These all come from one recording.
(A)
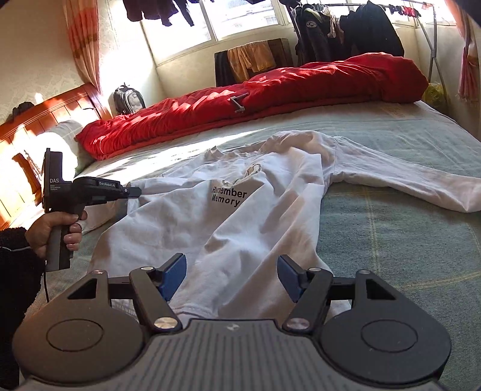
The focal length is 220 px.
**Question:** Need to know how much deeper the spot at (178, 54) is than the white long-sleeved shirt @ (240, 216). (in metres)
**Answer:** 1.851

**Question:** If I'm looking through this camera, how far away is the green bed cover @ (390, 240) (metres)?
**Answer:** 0.201

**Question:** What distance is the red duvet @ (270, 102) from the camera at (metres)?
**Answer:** 0.729

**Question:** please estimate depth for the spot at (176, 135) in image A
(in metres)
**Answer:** 0.870

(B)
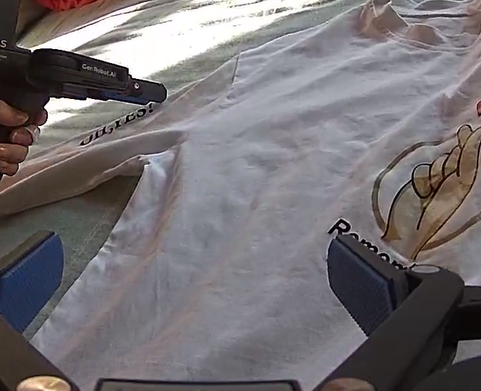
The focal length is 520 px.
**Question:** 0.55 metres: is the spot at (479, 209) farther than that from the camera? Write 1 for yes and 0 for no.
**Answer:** 0

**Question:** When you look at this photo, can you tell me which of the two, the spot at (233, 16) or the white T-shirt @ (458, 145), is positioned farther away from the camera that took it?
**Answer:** spot at (233, 16)

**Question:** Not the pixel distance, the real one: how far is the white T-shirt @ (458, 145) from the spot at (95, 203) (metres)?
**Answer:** 0.292

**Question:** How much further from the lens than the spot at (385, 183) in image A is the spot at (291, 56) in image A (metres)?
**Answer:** 1.293

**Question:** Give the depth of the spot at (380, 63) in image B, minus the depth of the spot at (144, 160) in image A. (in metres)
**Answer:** -0.363

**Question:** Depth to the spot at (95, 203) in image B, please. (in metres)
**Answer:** 0.428

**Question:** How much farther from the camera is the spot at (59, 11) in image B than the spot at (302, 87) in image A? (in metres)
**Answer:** 0.503

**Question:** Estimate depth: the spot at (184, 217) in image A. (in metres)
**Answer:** 0.293

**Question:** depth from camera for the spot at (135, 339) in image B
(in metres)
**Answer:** 0.297

